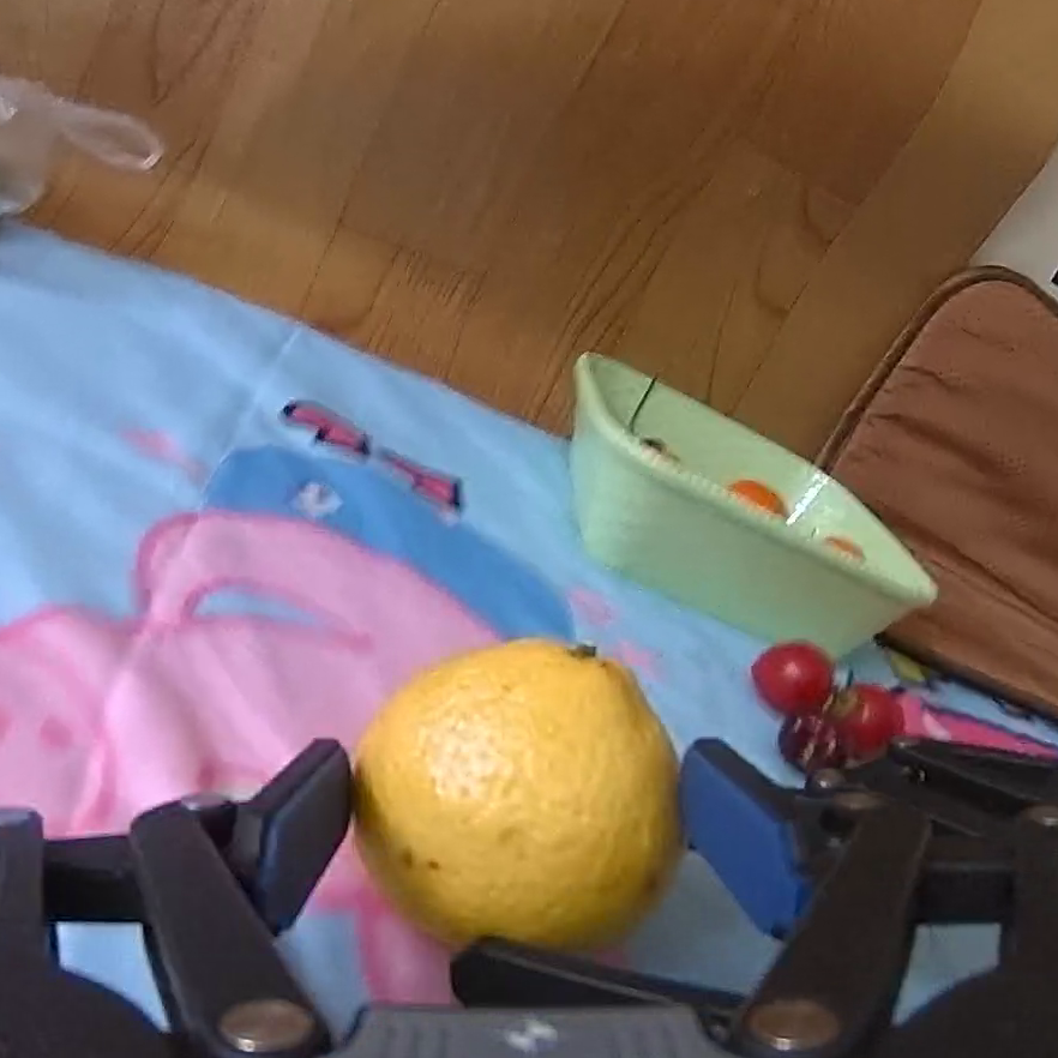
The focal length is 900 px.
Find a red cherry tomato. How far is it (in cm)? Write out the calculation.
Location: (791, 675)
Endpoints: (792, 642), (792, 715)
Size in pixels = 715 − 642 = 73 px
Physical size ≈ 2.7 cm
Depth = focal length × physical size / size in pixels = 900 × 2.7 / 73 = 33.3 cm
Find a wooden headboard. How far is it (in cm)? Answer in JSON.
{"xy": [517, 47], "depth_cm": 42.9}
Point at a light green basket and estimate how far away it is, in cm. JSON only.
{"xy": [657, 518], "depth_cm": 34.7}
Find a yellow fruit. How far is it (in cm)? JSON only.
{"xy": [517, 783], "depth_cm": 13.4}
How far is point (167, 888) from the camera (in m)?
0.078
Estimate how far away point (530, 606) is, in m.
0.307
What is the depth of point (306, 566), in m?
0.262
